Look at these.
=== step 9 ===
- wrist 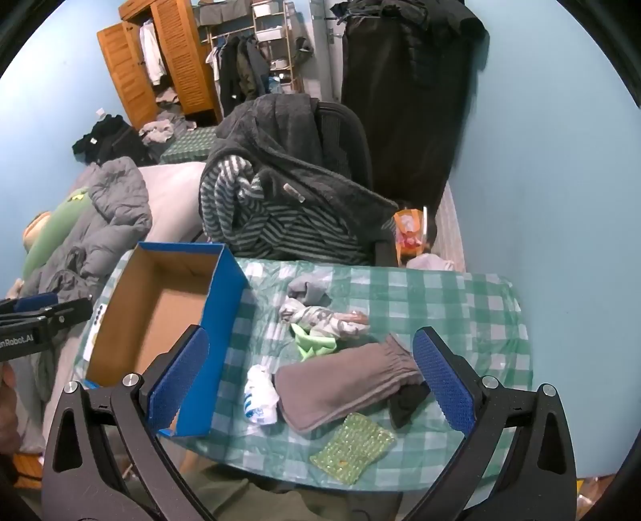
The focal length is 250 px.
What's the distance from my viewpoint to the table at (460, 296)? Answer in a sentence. Its depth is about 400mm.
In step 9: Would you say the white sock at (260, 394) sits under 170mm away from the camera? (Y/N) N
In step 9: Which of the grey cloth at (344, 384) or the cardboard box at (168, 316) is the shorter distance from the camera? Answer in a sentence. Pretty sure it's the grey cloth.
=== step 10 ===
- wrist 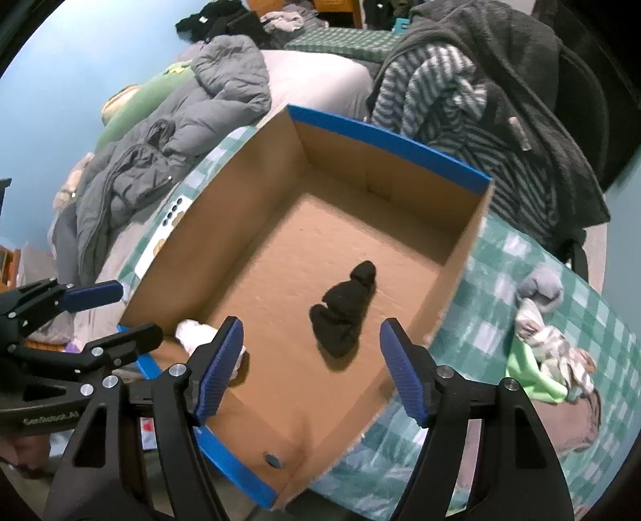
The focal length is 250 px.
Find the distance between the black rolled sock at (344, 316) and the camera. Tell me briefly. 222mm or so.
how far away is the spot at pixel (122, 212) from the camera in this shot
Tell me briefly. About 761mm.
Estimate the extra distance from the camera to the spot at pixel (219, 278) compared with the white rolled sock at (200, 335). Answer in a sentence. It's 57mm farther away.
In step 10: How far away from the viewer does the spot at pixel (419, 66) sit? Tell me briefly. Depth: 274mm.
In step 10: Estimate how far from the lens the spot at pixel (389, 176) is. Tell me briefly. Looks like 240mm.
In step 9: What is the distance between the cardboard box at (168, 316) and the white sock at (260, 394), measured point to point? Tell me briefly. Approximately 271mm.
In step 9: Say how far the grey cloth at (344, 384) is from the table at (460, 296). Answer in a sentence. It's about 274mm.
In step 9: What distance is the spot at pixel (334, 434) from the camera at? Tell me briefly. Around 301mm.
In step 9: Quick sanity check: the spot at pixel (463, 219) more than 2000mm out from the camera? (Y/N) N
